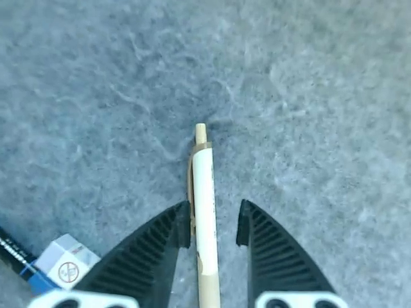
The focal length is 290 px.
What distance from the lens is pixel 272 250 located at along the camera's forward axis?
3.83 inches

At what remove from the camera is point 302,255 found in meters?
0.094

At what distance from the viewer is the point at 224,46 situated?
0.162 m

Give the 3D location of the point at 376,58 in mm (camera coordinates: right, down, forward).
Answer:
(91, -54, 162)

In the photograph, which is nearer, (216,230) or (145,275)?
(145,275)

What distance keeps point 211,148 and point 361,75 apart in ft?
0.305

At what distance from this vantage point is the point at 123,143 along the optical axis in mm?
160

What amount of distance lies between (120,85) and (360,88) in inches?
5.26

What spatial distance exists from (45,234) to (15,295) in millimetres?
38

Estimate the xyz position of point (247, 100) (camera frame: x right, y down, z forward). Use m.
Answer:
(0.019, -0.030, 0.161)

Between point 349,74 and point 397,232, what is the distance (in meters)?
0.092

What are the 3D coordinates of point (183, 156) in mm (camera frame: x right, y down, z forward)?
(-16, 1, 160)

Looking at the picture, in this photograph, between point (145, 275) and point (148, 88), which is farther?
point (148, 88)

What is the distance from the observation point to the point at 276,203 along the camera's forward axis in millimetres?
160

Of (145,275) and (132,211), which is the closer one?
(145,275)

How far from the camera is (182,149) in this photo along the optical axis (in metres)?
0.160

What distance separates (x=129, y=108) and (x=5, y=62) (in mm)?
74

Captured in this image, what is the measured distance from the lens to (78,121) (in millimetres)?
160

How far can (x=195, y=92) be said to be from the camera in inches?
6.33

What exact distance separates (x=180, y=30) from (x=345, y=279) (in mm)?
165

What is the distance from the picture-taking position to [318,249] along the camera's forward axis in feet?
0.523
